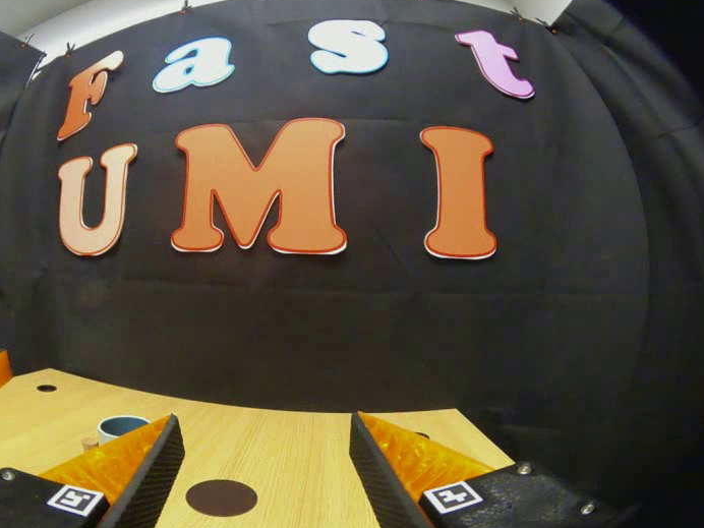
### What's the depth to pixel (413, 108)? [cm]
Around 60.6 cm.

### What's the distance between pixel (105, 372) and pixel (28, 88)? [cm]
Around 115.6 cm.

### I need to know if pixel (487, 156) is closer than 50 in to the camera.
Yep.

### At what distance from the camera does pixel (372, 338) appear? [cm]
Around 59.2 cm.

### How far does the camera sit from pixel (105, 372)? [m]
Around 0.584 m.

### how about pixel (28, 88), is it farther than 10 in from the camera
Yep.

